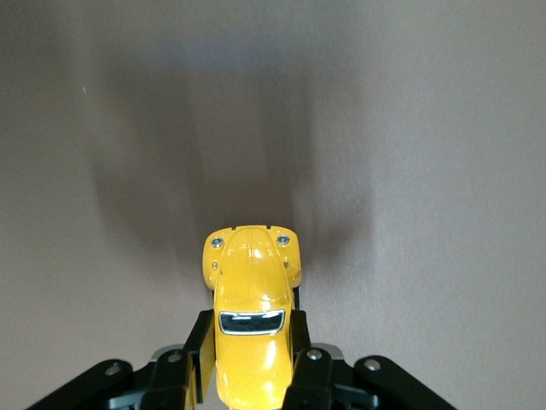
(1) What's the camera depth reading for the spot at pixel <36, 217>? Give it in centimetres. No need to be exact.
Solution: 18 cm
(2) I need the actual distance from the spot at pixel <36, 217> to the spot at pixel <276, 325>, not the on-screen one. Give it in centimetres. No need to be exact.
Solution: 14 cm
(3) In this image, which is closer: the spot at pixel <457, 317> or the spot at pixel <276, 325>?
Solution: the spot at pixel <276, 325>
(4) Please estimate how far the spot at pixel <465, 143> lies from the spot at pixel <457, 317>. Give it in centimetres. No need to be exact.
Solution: 9 cm
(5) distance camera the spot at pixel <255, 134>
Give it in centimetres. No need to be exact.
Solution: 16 cm
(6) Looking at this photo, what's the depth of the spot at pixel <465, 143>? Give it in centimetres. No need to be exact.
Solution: 15 cm
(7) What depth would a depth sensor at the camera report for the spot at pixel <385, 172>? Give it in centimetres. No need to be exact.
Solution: 15 cm
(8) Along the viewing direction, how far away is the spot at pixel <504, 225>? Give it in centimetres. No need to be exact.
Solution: 15 cm
